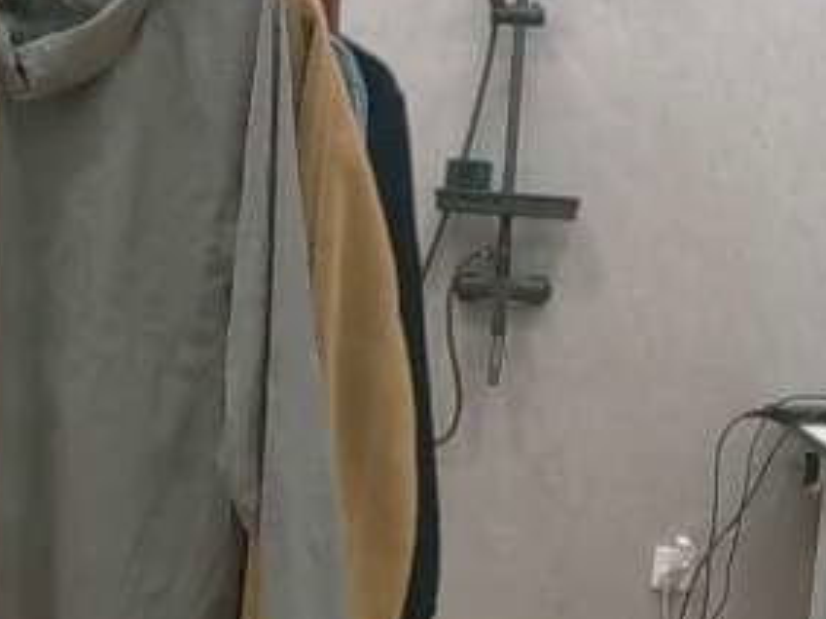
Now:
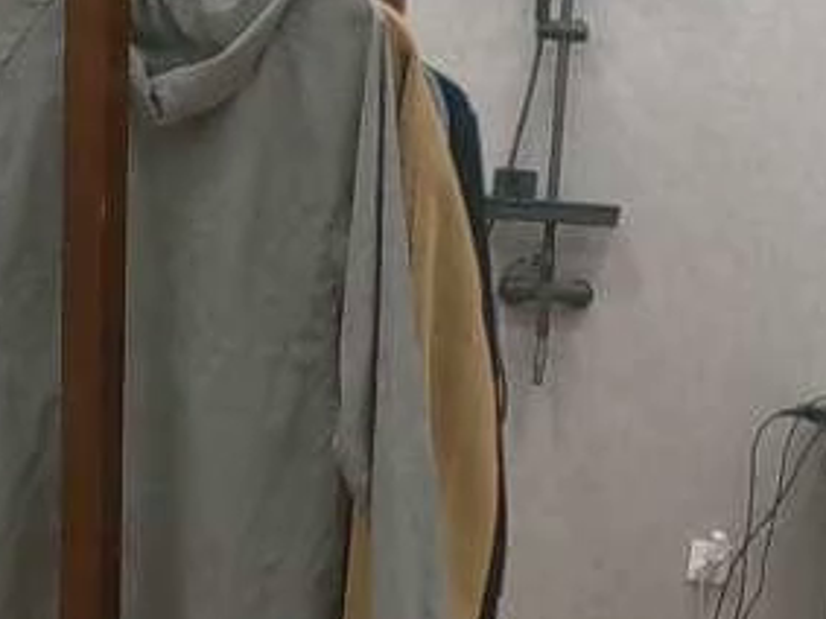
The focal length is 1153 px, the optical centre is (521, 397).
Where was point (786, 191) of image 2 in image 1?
[752, 183]
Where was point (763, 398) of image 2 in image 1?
[728, 399]
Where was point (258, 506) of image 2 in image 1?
[143, 526]
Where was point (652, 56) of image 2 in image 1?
[612, 42]
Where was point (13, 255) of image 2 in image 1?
out of view
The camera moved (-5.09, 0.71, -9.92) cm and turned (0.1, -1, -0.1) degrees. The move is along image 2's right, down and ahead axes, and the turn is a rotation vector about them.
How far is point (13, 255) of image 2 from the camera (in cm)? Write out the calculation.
In image 1: out of view, so can't triangulate
Estimated depth ≈ 101.1 cm
